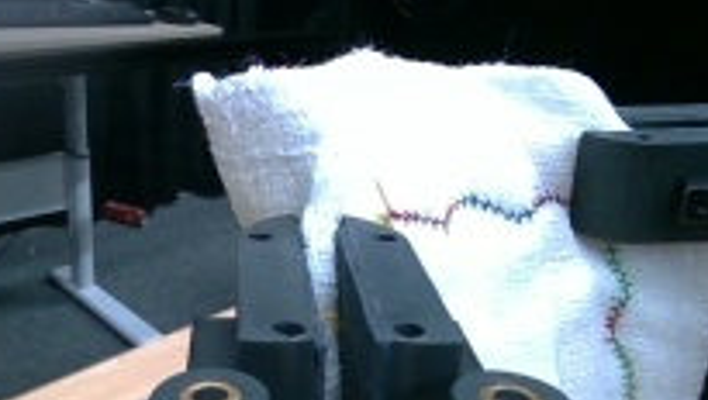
**farther from camera: the point at (385, 108) or the point at (81, 129)?**
The point at (81, 129).

**Determine whether the point at (616, 84) or the point at (530, 336) is closer to the camera.**
The point at (530, 336).

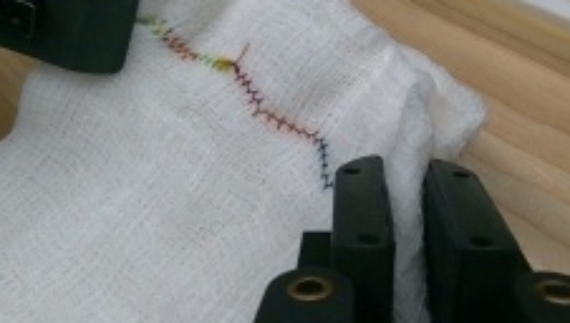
**farther from camera: the point at (543, 49) or the point at (523, 233)?**
The point at (543, 49).

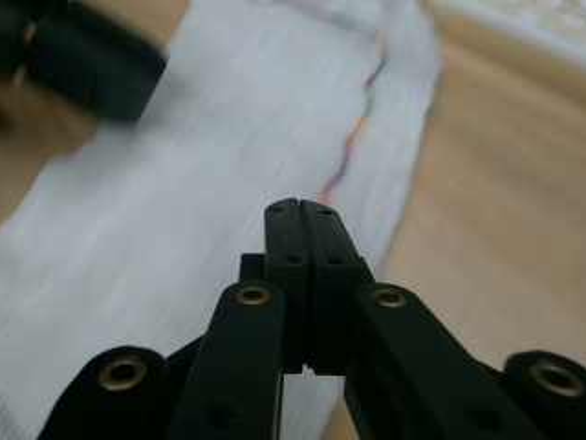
**farther from camera: the point at (191, 52) or the point at (72, 138)?**
The point at (191, 52).

